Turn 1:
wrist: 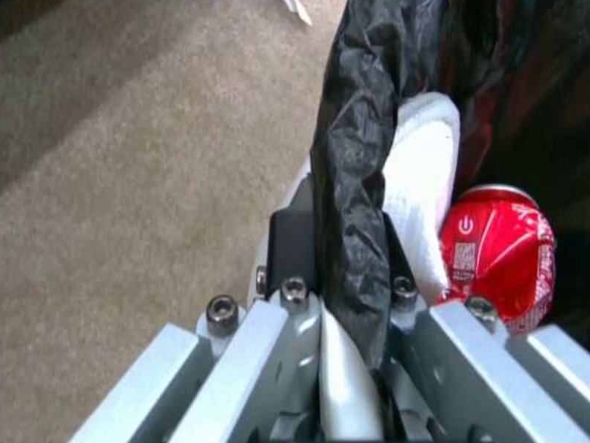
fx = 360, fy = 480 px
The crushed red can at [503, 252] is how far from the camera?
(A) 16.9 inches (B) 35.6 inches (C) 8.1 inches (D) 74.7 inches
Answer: (C) 8.1 inches
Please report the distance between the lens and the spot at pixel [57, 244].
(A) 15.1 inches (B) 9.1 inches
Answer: (A) 15.1 inches
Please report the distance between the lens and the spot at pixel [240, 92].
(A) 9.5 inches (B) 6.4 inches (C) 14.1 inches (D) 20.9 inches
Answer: (D) 20.9 inches
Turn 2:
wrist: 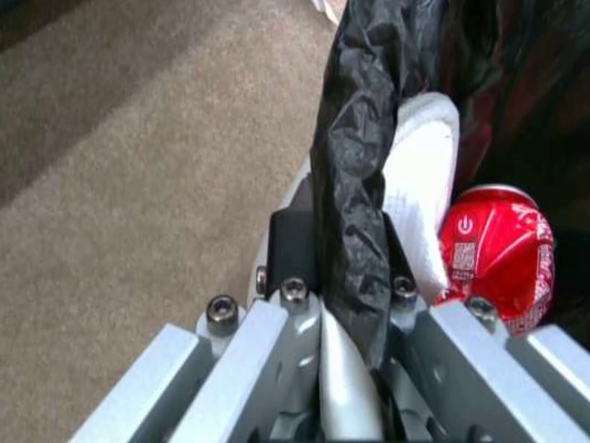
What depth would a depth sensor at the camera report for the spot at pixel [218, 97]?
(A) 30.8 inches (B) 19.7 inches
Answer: (B) 19.7 inches
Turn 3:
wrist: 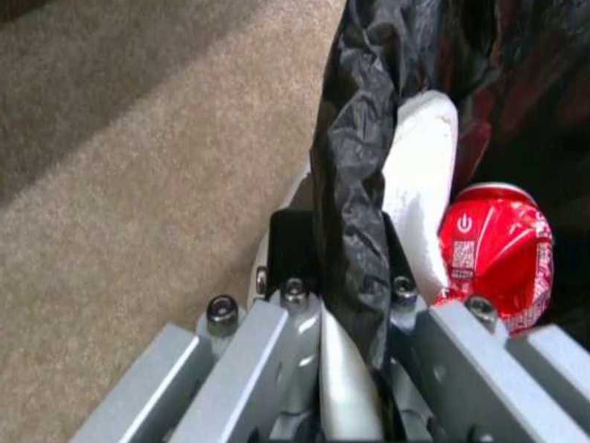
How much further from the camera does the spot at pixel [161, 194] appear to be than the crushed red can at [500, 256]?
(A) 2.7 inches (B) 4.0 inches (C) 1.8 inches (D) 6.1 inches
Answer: (D) 6.1 inches
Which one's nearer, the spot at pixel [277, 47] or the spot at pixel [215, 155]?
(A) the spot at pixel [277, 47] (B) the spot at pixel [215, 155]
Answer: (B) the spot at pixel [215, 155]
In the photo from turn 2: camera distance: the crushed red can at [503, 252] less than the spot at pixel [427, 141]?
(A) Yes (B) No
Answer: (B) No
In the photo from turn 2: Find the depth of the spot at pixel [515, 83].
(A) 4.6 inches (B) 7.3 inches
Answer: (B) 7.3 inches
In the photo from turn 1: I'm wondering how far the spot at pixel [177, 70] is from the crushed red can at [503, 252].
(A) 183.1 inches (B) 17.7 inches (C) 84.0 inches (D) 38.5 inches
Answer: (B) 17.7 inches
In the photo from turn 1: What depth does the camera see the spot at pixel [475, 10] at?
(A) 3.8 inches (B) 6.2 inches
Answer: (B) 6.2 inches
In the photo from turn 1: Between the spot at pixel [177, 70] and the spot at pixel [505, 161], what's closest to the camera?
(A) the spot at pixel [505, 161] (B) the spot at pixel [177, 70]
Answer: (A) the spot at pixel [505, 161]
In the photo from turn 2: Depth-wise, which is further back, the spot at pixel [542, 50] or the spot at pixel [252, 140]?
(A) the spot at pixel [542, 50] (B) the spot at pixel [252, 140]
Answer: (B) the spot at pixel [252, 140]
